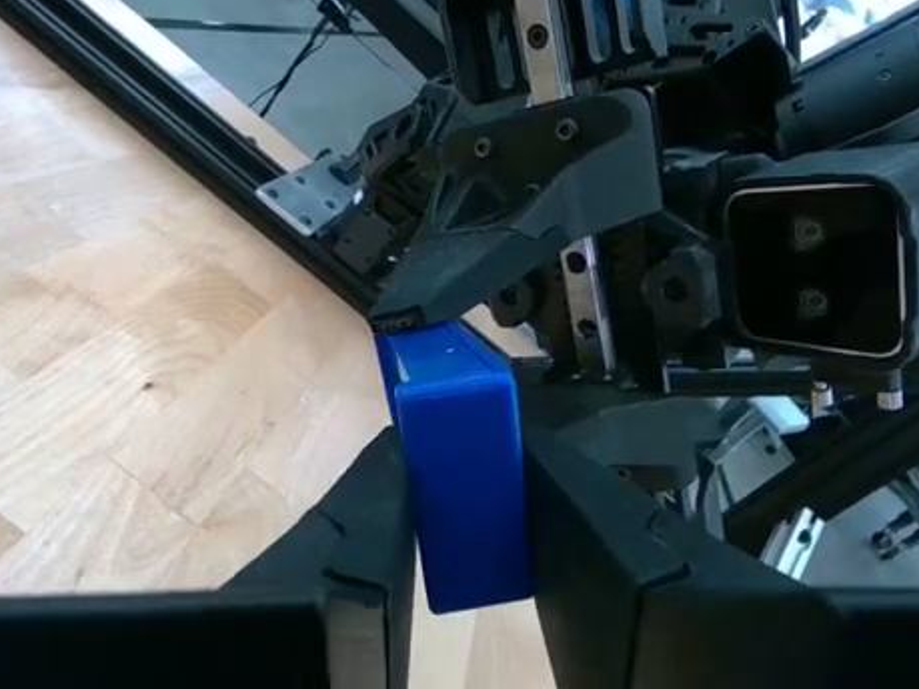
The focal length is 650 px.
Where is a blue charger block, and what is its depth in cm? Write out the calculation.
Pixel: (449, 381)
Opposite edges: (410, 475), (520, 453)
Size in pixels = sqrt((520 - 410)^2 + (475 - 453)^2) = 112 px
Real size: about 1.6 cm
Distance = focal length * real size / size in pixels = 650 * 1.6 / 112 = 9.3 cm
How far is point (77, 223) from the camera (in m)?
0.348
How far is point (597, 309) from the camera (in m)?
0.178
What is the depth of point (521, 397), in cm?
17.8
